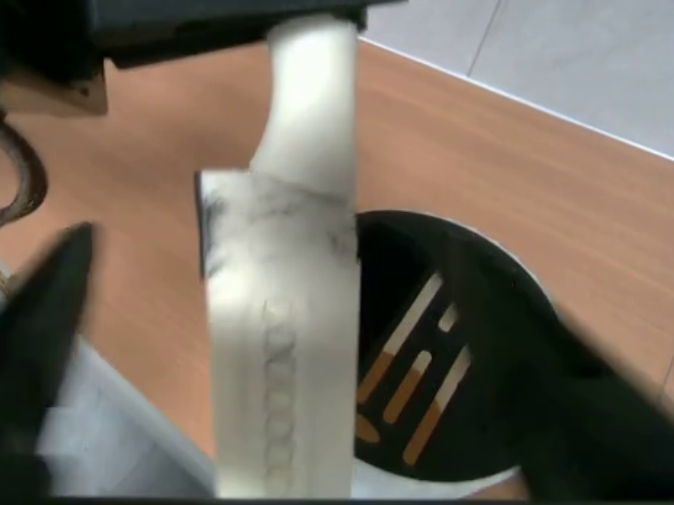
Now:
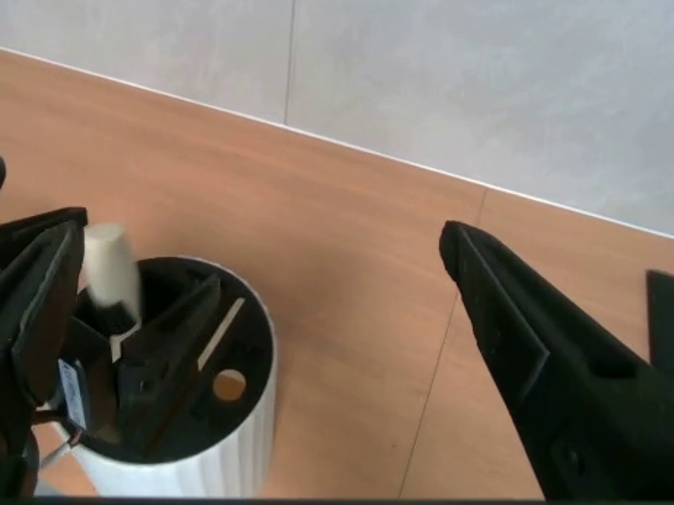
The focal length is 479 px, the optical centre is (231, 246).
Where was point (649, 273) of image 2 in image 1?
out of view
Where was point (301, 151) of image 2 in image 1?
[485, 108]
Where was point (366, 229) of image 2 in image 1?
[566, 212]
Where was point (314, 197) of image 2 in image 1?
[499, 165]
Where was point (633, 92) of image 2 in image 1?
out of view
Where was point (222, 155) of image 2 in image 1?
[388, 102]
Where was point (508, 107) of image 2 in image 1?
out of view
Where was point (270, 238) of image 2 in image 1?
[444, 205]
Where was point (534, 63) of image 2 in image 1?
out of view
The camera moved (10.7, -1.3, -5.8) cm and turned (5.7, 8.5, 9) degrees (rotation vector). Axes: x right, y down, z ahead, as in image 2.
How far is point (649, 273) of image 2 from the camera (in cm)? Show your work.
Same point in image 1: out of view, so can't triangulate
Estimated depth ~ 59.0 cm
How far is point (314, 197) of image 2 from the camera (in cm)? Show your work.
Same point in image 1: (499, 165)
Lens distortion: small
With the camera's turn undone = (499, 165) rotated by (-5.7, -8.5, -9) degrees = (399, 185)
Shift in x = 399 - 314 = 85 px
Pixels from centre = 399 - 231 = 168 px
Depth = (focal length * move right - pixels from centre * move ahead) / shift = (479 * 10.7 - 168 * (-5.8)) / 85 = (5125.3 - (-974.4)) / 85 = 6099.7 / 85 = 71.8 cm
